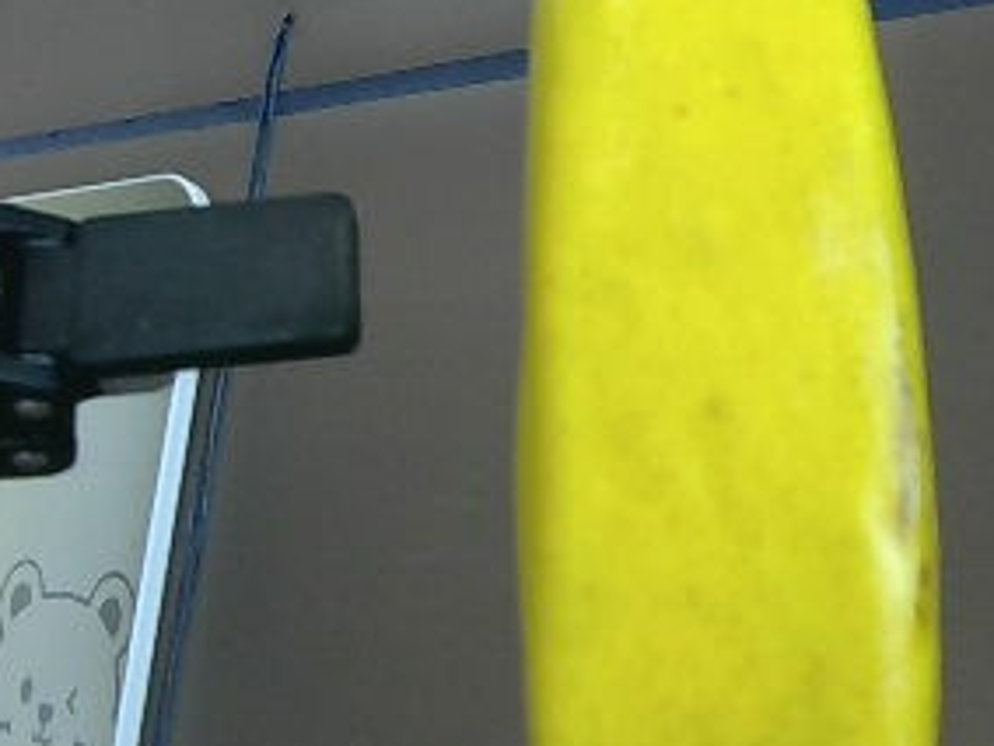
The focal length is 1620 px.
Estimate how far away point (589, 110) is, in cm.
12.0
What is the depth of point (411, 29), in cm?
58.5
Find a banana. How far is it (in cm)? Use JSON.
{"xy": [726, 415], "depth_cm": 11.3}
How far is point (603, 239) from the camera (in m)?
0.116
